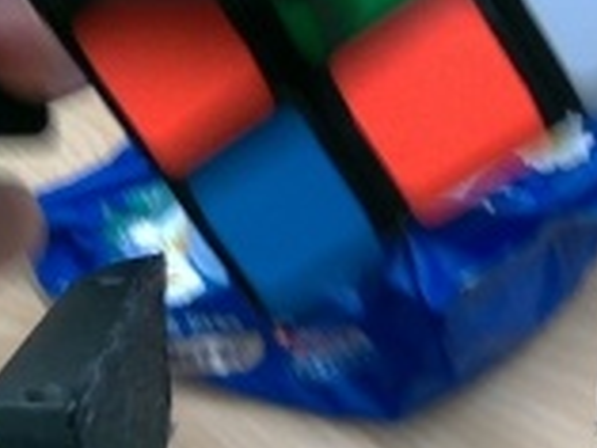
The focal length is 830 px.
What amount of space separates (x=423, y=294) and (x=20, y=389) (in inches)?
4.86

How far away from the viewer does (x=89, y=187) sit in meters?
0.320

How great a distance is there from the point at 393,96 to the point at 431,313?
0.420 ft

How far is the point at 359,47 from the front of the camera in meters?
0.070

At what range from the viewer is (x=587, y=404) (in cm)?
22.0

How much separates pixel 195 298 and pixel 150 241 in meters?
0.070

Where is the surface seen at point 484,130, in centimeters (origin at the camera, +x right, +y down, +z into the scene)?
(1.6, -0.8, 7.2)

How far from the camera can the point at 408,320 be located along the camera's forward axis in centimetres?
20.3

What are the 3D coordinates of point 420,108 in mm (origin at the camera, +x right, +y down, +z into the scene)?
(11, -10, 72)

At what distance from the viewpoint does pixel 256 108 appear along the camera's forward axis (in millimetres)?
71

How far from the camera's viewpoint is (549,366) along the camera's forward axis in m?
0.233

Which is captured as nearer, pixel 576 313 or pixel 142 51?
pixel 142 51

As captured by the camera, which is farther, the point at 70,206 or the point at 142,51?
the point at 70,206

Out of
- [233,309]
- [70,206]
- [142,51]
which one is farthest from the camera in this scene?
[70,206]

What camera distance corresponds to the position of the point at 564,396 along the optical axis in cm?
22.3

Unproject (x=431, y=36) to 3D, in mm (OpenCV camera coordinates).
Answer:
(11, -16, 70)

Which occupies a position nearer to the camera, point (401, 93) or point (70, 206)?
point (401, 93)

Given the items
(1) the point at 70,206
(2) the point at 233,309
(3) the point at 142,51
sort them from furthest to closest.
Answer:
(1) the point at 70,206
(2) the point at 233,309
(3) the point at 142,51

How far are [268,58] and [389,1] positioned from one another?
0.011 metres

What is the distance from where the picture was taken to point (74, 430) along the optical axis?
0.085m

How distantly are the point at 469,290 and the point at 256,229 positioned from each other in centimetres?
12.9

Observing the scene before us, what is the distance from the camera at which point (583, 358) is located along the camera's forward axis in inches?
9.22
